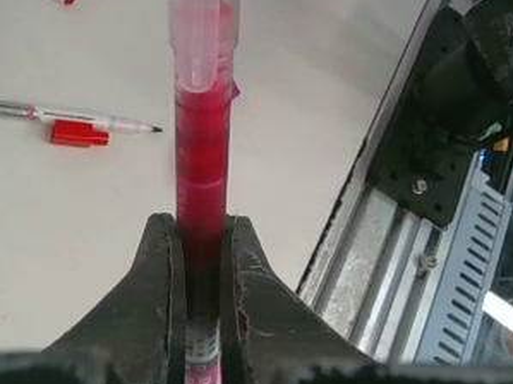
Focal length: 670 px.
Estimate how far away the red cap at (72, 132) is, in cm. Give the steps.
Real size ~ 3.4 cm
Edge pixels: (52, 131), (108, 136)
Size in pixels = sqrt((108 - 52)**2 + (136 - 131)**2) = 56 px
Depth = focal length * real size / size in pixels = 670 * 3.4 / 56 = 40.7 cm
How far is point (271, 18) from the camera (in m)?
0.51
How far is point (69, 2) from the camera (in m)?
0.45
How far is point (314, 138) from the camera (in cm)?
47.8
